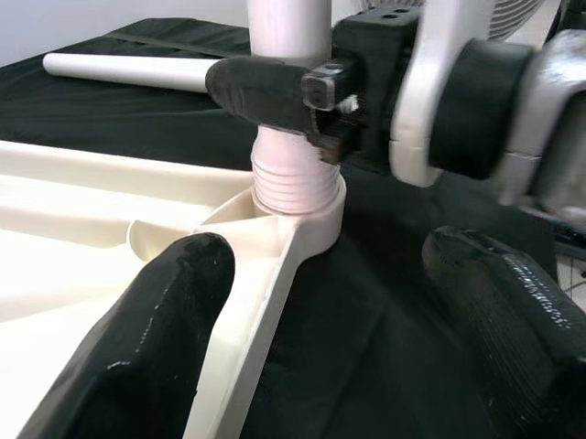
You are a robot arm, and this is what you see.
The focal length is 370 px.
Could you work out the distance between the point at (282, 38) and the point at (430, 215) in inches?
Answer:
6.4 inches.
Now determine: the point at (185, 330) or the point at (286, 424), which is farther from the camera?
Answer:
The point at (286, 424).
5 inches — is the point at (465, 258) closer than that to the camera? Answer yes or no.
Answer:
Yes.
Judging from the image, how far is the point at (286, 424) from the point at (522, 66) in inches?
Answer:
6.3 inches.
